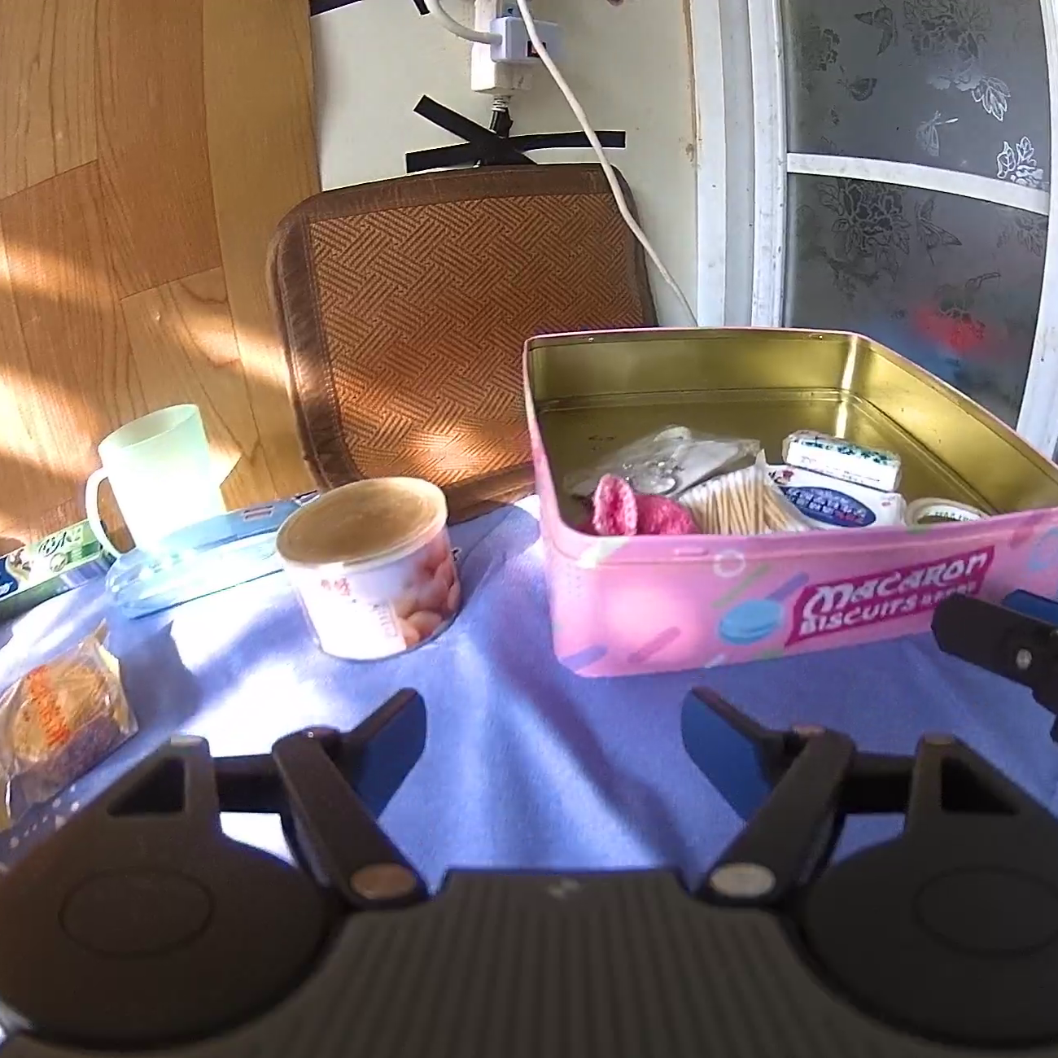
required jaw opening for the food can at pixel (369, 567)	0.075 metres
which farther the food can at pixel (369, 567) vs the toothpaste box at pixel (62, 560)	The toothpaste box
